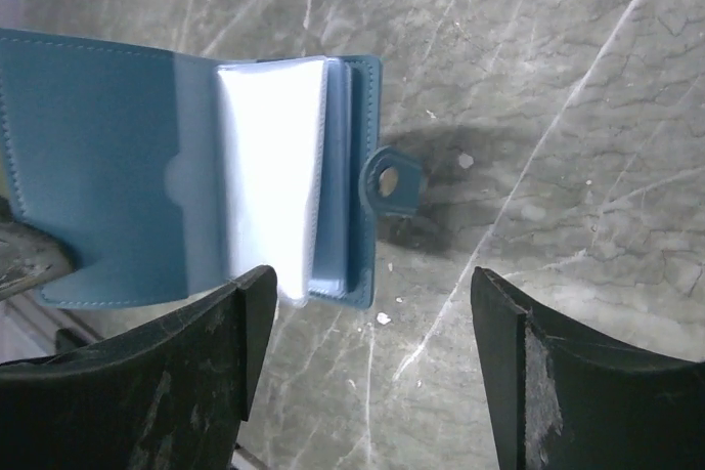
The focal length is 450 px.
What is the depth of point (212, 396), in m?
0.095
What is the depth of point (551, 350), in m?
0.077
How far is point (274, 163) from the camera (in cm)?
17.4
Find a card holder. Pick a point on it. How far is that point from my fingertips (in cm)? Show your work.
Where the fingertips would meet: at (372, 278), depth ≈ 14.9 cm
Card holder: at (112, 111), depth ≈ 16.4 cm
Ahead = object depth − fingertip depth = 16.4 − 14.9 = 1.5 cm
Right of the fingertips ≈ -9.8 cm
Down from the fingertips ≈ -6.0 cm
Total distance = √(ahead² + right² + down²) = √(1.5² + (-9.8)² + (-6.0)²) = 11.6 cm
